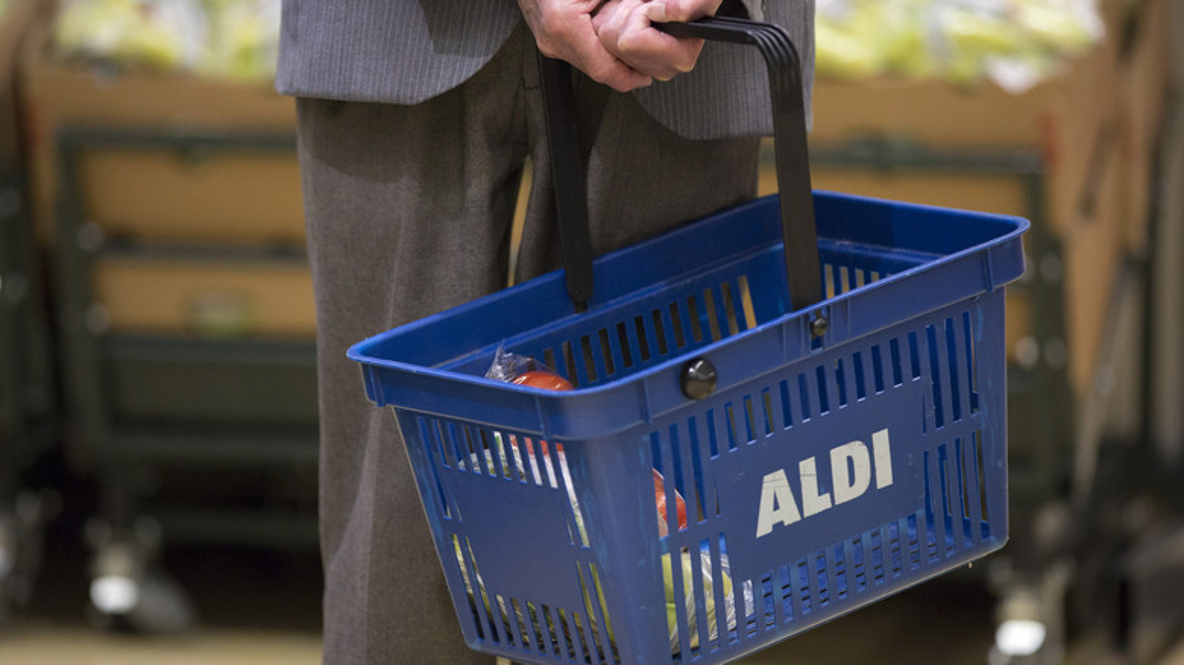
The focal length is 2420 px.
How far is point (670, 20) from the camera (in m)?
2.15
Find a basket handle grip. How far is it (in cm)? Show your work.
Position in the image: (782, 154)
Opposite edges: (551, 166), (806, 148)
Size in the image = sqrt((806 - 551)^2 + (166 - 148)^2) = 256 px
True size: about 23.0 cm
Depth = focal length * true size / size in the image = 2420 * 23.0 / 256 = 217.4 cm
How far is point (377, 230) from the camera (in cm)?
241.7
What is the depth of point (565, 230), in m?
2.36
